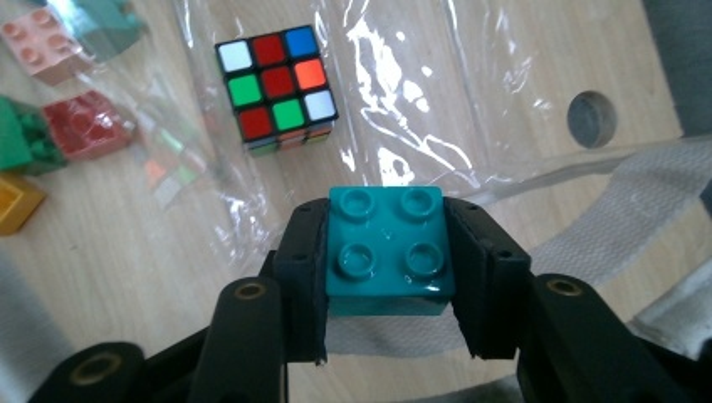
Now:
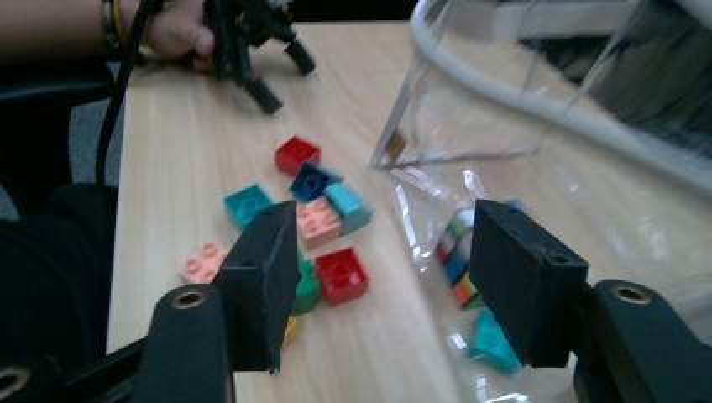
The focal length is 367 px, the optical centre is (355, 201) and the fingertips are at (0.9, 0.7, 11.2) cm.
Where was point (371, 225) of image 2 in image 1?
[143, 41]
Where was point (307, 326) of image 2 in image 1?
[62, 184]
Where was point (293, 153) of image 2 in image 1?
out of view
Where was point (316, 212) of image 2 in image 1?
[36, 32]
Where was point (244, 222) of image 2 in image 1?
out of view
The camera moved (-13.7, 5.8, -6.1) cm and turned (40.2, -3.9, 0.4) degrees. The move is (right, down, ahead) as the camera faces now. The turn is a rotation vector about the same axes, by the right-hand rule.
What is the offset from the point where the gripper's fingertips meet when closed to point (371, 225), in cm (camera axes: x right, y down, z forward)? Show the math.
Match in image 1: (143, 41)
Lens distortion: small
Without the rotation = (143, 41) rotated by (-40.2, 3.9, -0.4) degrees = (183, 313)
Parallax in x = 183 - 371 = -188 px
Pixels from centre = 183 - 355 = -172 px
Depth = (focal length × move right - pixels from centre × move ahead) / parallax = (367 × (-13.7) - (-172) × (-6.1)) / (-188) = (-5027.9 - 1049.2) / (-188) = -6077.1 / (-188) = 32.3 cm
Right of the camera = (x - centre x) × depth / focal length = (371 - 355) × 32.3 / 367 = 1.4 cm
Down from the camera = (y - centre y) × depth / focal length = (225 - 201) × 32.3 / 367 = 2.1 cm
From the fingertips = (right, down, depth) - fingertips = (1.4, 2.1, 32.3) - (0.9, 0.7, 11.2) = (0.5, 1.4, 21.1) cm
Between the fingers? no
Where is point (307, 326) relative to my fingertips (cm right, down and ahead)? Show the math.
Match in image 1: (62, 184)
Lens distortion: small
Without the rotation = (62, 184) rotated by (-40.2, 3.9, -0.4) degrees = (36, 478)
Parallax in x = 36 - 307 = -271 px
Pixels from centre = 36 - 355 = -319 px
Depth = (focal length × move right - pixels from centre × move ahead) / parallax = (367 × (-13.7) - (-319) × (-6.1)) / (-271) = (-5027.9 - 1945.9) / (-271) = -6973.8 / (-271) = 25.7 cm
Right of the camera = (x - centre x) × depth / focal length = (307 - 355) × 25.7 / 367 = -3.4 cm
Down from the camera = (y - centre y) × depth / focal length = (326 - 201) × 25.7 / 367 = 8.8 cm
From the fingertips = (right, down, depth) - fingertips = (-3.4, 8.8, 25.7) - (0.9, 0.7, 11.2) = (-4.3, 8.1, 14.5) cm
Between the fingers? no
